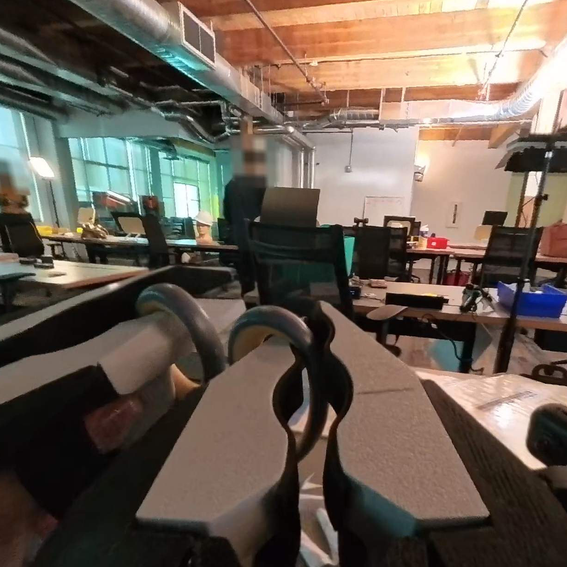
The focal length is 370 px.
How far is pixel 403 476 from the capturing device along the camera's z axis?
0.06 m

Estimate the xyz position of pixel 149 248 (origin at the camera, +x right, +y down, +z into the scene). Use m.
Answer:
(-1.450, -0.304, 4.416)

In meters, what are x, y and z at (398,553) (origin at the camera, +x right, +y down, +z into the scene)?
(0.018, 0.043, 0.050)

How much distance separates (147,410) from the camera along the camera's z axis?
0.15 meters

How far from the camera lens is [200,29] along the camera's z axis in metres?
4.49

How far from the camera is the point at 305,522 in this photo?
261 mm

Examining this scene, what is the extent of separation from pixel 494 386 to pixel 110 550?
0.57 meters

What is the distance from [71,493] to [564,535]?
0.473ft

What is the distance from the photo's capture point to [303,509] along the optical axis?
0.28m

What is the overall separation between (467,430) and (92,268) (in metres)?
3.08

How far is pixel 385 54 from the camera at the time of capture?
17.278 feet

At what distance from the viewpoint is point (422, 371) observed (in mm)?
556

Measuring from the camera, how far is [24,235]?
527.0cm

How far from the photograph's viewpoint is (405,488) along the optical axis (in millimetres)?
62

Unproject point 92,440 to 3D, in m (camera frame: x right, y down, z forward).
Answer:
(-0.066, 0.057, 0.128)
